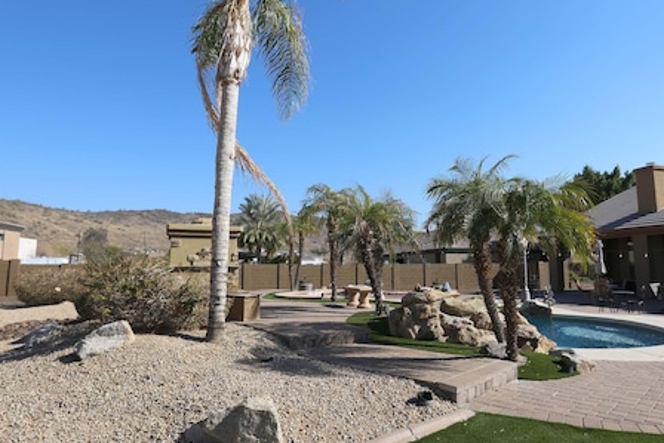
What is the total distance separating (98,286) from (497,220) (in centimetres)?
733

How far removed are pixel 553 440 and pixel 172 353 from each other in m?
5.31

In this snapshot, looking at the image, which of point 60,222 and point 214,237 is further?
point 60,222

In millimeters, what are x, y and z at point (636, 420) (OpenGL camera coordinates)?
(3461, -2257, -5070)

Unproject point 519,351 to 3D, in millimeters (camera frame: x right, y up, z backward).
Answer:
(3602, -2500, -8720)

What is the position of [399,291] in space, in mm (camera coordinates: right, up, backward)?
(4488, -4571, -30462)

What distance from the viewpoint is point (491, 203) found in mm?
7602

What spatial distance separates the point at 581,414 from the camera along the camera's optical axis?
5.30m

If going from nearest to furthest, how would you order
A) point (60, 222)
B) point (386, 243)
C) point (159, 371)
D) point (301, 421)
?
point (301, 421)
point (159, 371)
point (386, 243)
point (60, 222)

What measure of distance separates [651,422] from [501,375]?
2.02 m

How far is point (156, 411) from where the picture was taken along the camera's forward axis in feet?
17.5

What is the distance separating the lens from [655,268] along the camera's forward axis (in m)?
20.4

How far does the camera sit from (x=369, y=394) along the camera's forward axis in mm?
5999

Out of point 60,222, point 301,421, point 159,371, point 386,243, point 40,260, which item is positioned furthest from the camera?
point 60,222

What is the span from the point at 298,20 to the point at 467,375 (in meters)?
7.60

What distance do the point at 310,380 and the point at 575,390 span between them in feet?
12.2

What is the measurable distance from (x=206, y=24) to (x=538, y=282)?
83.8ft

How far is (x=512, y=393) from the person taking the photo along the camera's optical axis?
6284mm

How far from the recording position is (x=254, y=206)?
4237cm

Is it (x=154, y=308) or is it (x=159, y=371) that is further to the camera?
(x=154, y=308)

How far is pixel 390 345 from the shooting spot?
9395mm

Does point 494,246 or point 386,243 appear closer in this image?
point 494,246

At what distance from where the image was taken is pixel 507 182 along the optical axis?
7.83 metres
